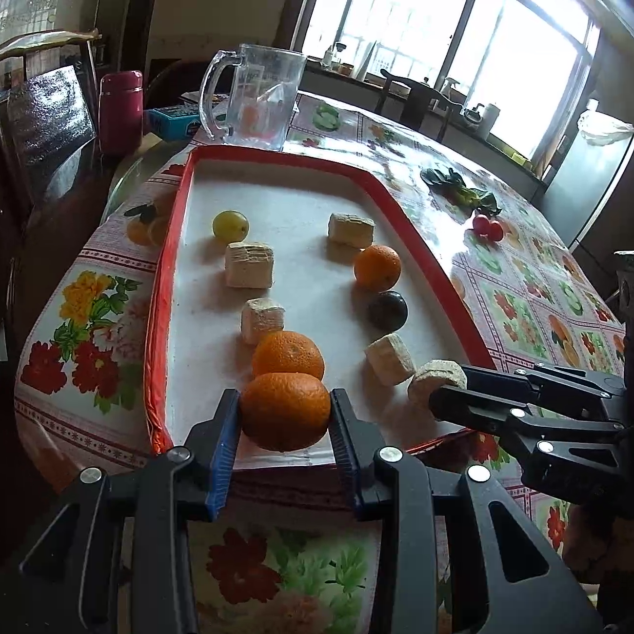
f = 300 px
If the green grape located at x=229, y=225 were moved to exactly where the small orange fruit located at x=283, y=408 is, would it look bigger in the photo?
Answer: yes
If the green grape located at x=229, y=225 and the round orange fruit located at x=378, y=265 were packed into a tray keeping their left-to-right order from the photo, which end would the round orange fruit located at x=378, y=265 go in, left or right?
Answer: right
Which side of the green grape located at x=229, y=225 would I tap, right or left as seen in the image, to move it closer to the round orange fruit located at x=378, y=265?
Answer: left
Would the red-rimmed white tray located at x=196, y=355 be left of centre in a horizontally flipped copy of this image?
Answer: no
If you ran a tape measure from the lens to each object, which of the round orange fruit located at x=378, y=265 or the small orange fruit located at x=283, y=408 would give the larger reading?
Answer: the round orange fruit
